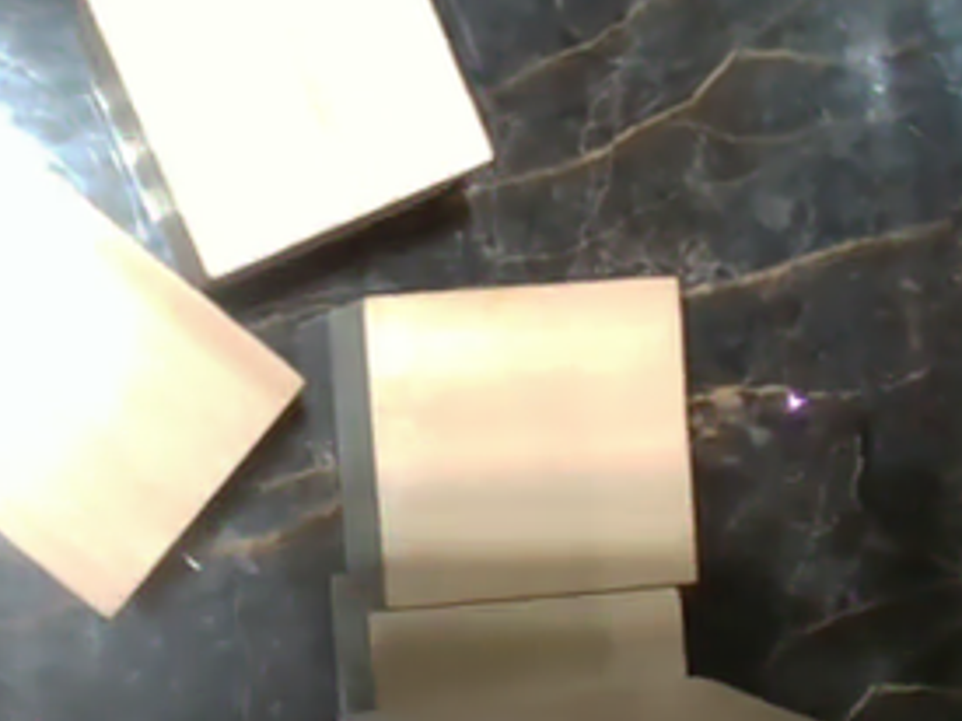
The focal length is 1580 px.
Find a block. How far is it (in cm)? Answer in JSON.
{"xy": [285, 75], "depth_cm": 29.0}
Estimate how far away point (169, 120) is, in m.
0.288
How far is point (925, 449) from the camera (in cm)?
36.5
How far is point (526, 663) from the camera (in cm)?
29.8
